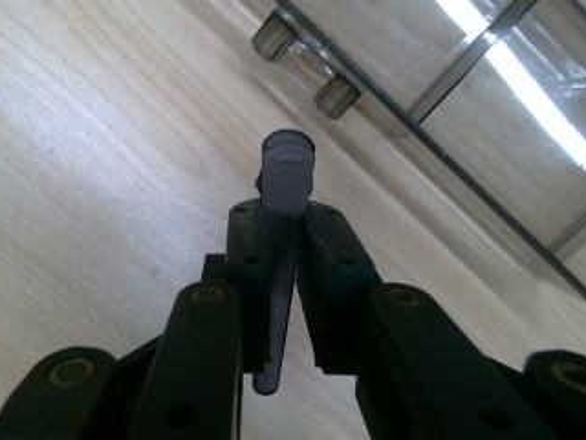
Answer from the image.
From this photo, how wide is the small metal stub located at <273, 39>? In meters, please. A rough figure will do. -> Approximately 0.01 m.
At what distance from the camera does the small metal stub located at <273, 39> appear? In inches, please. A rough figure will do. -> It's about 4 in away.
